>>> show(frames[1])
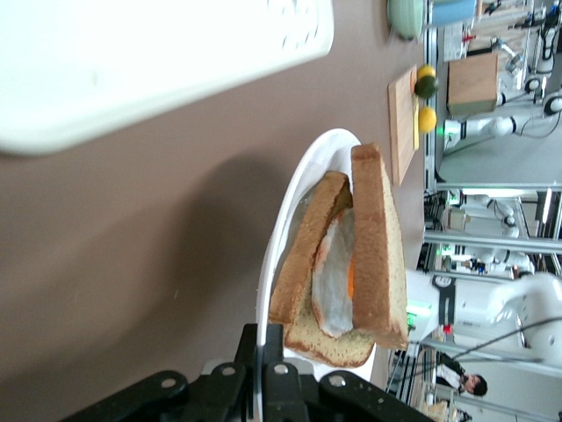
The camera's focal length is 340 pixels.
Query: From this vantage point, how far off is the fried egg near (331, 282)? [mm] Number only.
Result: 195
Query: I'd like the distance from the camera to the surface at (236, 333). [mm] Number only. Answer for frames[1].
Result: 273
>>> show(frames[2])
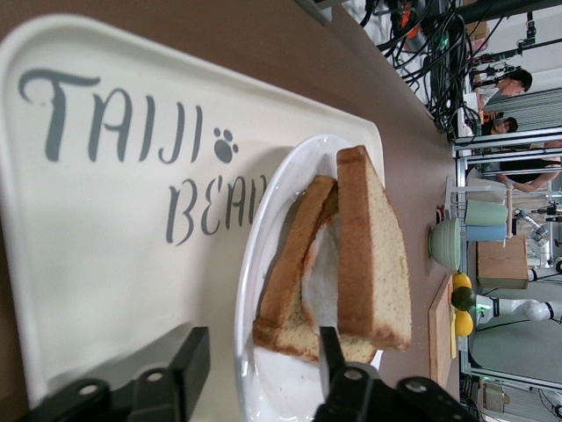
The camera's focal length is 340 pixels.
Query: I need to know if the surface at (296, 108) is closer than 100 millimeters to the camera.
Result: No.
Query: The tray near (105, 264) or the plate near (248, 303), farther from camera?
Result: plate
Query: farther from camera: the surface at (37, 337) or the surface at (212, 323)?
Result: surface at (212, 323)
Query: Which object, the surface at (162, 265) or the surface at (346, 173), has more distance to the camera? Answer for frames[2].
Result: surface at (346, 173)
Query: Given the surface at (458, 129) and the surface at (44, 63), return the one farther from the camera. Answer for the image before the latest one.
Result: surface at (458, 129)
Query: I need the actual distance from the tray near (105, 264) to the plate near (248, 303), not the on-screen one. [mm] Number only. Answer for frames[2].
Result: 73
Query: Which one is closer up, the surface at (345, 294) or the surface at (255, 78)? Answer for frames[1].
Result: surface at (345, 294)
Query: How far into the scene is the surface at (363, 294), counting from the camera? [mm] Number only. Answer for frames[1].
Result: 174
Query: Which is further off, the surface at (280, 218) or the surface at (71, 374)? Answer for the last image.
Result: surface at (280, 218)
